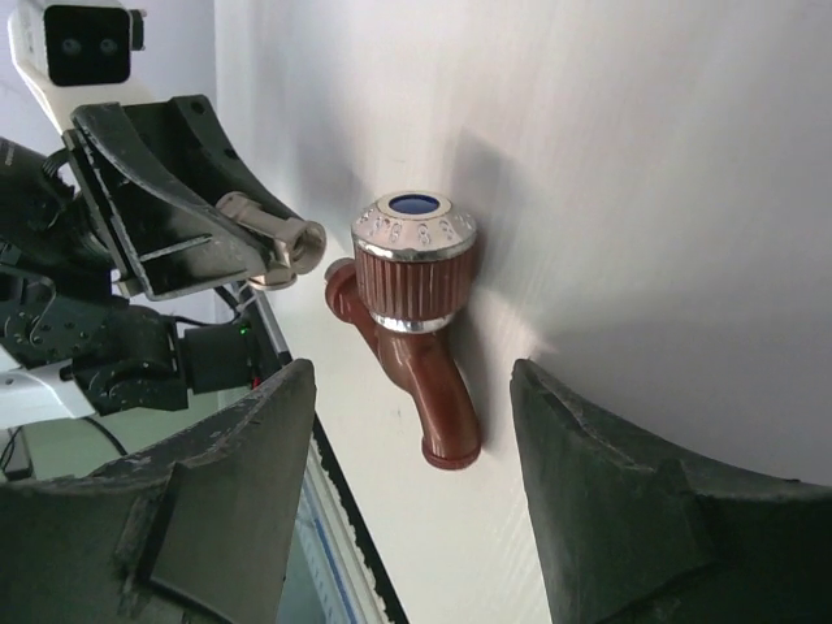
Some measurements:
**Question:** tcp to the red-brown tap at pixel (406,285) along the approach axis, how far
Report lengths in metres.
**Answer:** 0.021 metres

